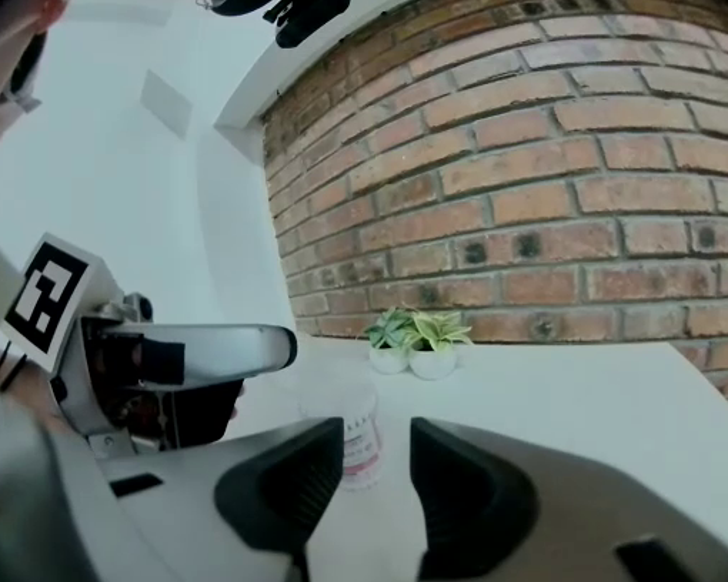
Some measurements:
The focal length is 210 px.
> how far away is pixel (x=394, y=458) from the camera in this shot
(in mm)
It's about 148 millimetres away.
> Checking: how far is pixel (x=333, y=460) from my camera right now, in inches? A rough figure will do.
Estimated at 4 inches.
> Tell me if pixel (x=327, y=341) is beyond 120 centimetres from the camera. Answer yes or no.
No
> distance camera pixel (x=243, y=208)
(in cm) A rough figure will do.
55 centimetres, roughly.
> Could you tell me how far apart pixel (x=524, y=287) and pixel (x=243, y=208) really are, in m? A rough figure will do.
approx 0.67 metres
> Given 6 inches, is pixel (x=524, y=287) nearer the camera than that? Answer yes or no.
No
